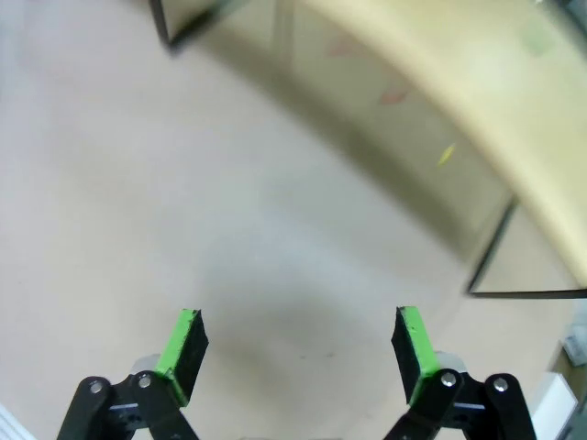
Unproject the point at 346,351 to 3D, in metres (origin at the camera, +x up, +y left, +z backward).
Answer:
(-0.117, -0.049, -0.293)

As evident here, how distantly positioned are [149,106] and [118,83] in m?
0.050

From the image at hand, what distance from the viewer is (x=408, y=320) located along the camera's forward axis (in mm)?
115

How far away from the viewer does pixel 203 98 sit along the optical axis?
29.8 centimetres

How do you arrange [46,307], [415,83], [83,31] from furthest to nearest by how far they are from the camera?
[83,31] → [46,307] → [415,83]

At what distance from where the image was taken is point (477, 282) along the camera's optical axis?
0.320m

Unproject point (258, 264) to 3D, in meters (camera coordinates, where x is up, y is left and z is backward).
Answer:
(-0.033, 0.032, -0.291)

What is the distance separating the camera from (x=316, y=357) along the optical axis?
28.9 centimetres

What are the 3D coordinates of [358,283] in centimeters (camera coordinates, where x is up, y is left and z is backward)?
(-5.3, -6.0, -30.2)

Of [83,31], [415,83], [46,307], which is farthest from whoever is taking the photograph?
[83,31]

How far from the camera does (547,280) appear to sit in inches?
13.27

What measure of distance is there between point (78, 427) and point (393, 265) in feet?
0.951

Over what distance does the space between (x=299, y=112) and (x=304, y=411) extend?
28.9cm

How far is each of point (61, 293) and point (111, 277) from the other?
6.0cm

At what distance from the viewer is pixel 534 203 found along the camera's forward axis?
15.7cm

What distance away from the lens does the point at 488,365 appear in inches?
12.31

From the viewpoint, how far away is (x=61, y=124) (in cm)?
27.5

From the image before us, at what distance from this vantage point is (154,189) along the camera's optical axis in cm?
28.4

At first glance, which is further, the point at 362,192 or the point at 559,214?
the point at 362,192

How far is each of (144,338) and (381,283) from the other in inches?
8.93

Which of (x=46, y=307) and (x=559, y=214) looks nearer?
(x=559, y=214)

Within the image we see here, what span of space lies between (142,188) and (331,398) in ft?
0.871
